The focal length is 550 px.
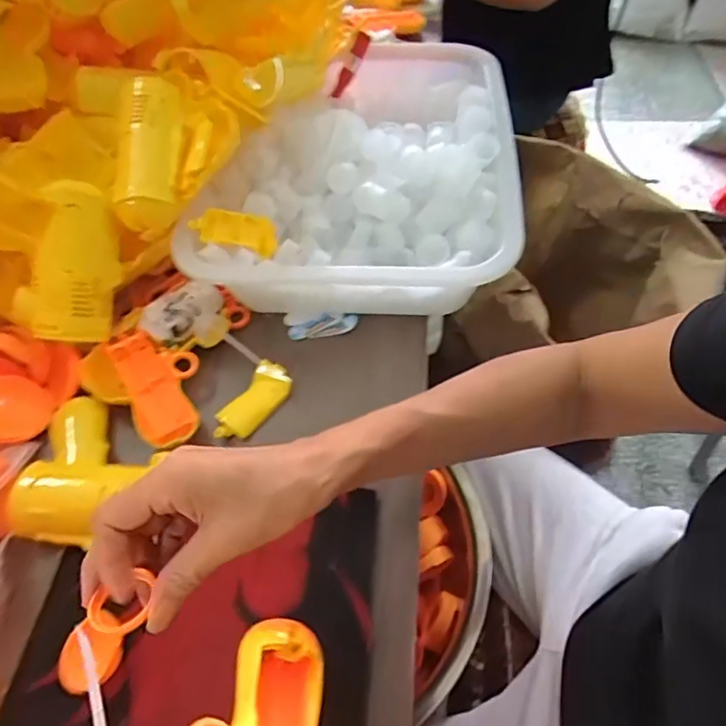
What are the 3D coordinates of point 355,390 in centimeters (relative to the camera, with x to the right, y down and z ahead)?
(-0.6, 2.5, 49.1)

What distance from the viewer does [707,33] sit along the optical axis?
1.899 m

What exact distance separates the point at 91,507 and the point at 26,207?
242 mm

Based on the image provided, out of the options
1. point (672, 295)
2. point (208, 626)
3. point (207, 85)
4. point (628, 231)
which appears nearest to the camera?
point (208, 626)

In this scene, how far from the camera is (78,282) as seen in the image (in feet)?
1.451

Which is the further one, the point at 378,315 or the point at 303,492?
the point at 378,315

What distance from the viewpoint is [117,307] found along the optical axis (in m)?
0.531

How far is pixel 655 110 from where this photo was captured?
1.857 metres

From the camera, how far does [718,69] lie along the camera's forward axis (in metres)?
1.834

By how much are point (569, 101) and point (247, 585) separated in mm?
1043

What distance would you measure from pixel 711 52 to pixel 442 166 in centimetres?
189.9

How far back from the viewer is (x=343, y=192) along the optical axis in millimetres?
522

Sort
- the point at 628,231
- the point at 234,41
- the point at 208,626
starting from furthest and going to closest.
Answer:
the point at 628,231 → the point at 234,41 → the point at 208,626

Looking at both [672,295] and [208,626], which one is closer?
[208,626]

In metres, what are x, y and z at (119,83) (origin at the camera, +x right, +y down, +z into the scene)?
(-0.227, -0.259, 0.506)

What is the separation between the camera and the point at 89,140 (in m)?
0.504

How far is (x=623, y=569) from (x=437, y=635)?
0.199 meters

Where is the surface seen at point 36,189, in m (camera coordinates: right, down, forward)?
(-0.260, -0.138, 0.434)

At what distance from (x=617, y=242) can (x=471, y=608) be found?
52.0cm

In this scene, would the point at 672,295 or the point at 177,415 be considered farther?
the point at 672,295

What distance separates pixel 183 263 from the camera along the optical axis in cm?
45.8

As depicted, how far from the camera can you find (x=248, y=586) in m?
0.384

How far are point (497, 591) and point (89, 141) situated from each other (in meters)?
0.591
